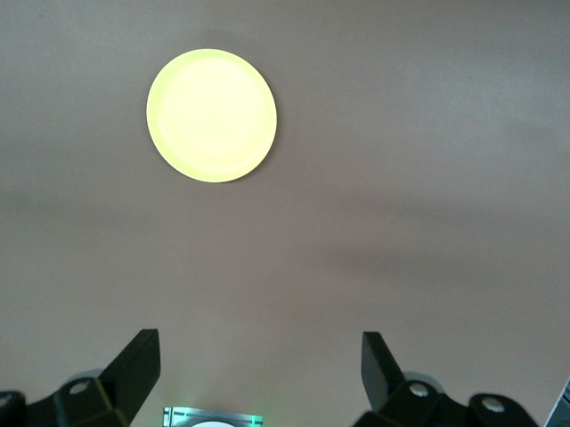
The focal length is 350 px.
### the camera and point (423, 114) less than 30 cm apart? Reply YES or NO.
NO.

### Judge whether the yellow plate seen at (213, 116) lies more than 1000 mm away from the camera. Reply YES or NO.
NO.

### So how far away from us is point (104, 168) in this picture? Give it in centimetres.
52.8 cm.

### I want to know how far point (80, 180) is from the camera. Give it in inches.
21.0 in.

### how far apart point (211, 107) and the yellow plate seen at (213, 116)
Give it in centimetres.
1.3 cm.

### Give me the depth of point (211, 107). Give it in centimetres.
50.3 cm.

